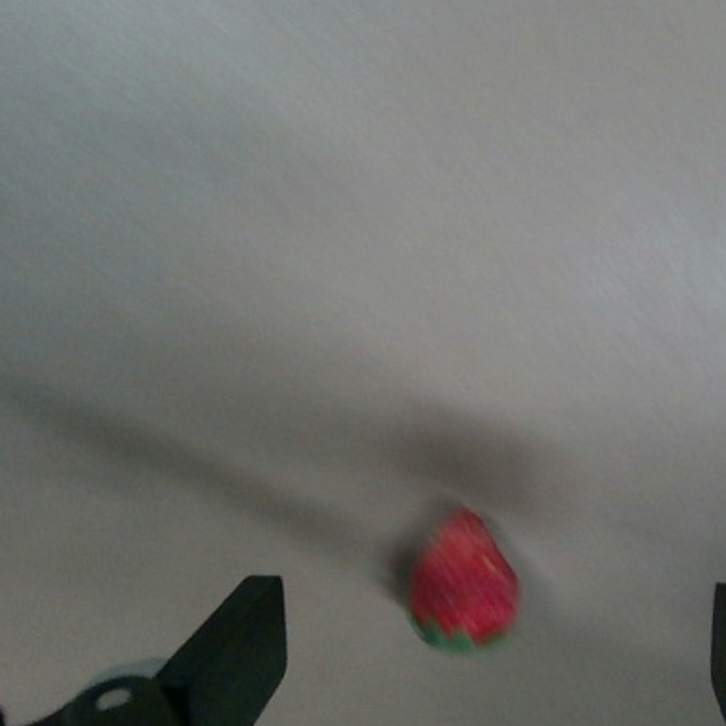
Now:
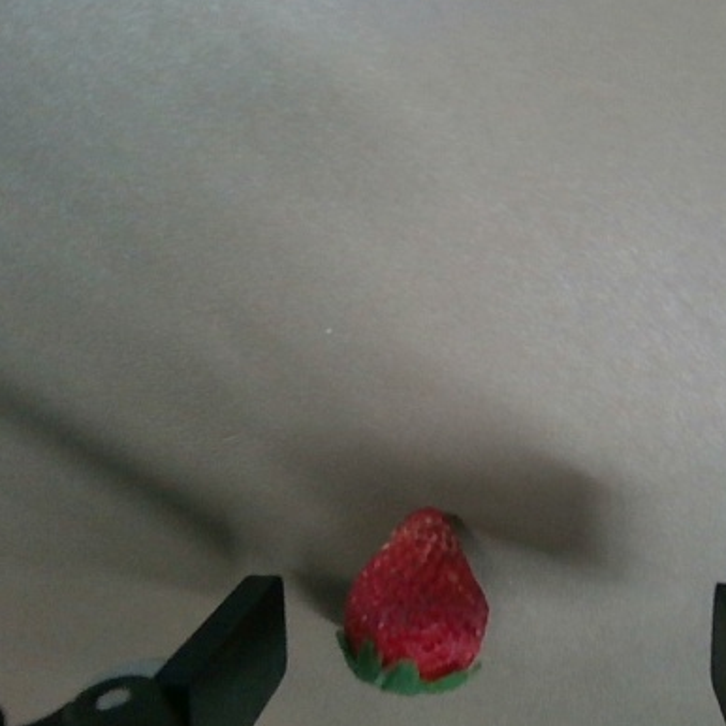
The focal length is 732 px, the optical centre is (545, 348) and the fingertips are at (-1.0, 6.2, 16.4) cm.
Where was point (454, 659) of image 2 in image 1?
[498, 628]
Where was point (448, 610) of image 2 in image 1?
[490, 591]
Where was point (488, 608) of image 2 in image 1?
[518, 584]
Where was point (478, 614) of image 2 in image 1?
[512, 591]
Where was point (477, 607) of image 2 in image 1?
[511, 586]
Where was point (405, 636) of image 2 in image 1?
[459, 614]
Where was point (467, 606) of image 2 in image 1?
[503, 587]
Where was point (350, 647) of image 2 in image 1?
[419, 624]
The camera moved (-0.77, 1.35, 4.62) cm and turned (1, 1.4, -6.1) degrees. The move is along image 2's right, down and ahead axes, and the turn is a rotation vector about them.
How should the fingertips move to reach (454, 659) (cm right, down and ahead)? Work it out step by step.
Match in image 1: (498, 628)
Lens distortion: small
With the camera's turn undone = (498, 628) rotated by (-1, -1.4, 6.1) degrees = (449, 636)
Shift in y = 636 - 659 = -23 px
Pixels from centre = 636 - 348 = 288 px
Depth = (focal length * move down - pixels from centre * move ahead) / shift = (732 * 1.35 - 288 * 4.62) / (-23) = (988.2 - 1330.56) / (-23) = -342.36 / (-23) = 14.9 cm
Right of the camera = (x - centre x) * depth / focal length = (454 - 545) * 14.9 / 732 = -1.9 cm
Down from the camera = (y - centre y) * depth / focal length = (659 - 348) * 14.9 / 732 = 6.3 cm
From the fingertips = (right, down, depth) - fingertips = (-1.9, 6.3, 14.9) - (-1.0, 6.2, 16.4) = (-0.9, 0.1, -1.5) cm
Between the fingers? yes
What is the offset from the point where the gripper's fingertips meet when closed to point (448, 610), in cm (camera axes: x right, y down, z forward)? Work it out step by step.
Match in image 1: (490, 591)
Lens distortion: small
With the camera's turn undone = (490, 591) rotated by (-1, -1.4, 6.1) degrees = (445, 598)
Shift in y = 598 - 610 = -12 px
Pixels from centre = 598 - 348 = 250 px
Depth = (focal length * move down - pixels from centre * move ahead) / shift = (732 * 1.35 - 250 * 4.62) / (-12) = (988.2 - 1155) / (-12) = -166.8 / (-12) = 13.9 cm
Right of the camera = (x - centre x) * depth / focal length = (448 - 545) * 13.9 / 732 = -1.8 cm
Down from the camera = (y - centre y) * depth / focal length = (610 - 348) * 13.9 / 732 = 5.0 cm
From the fingertips = (right, down, depth) - fingertips = (-1.8, 5.0, 13.9) - (-1.0, 6.2, 16.4) = (-0.8, -1.2, -2.5) cm
Between the fingers? maybe
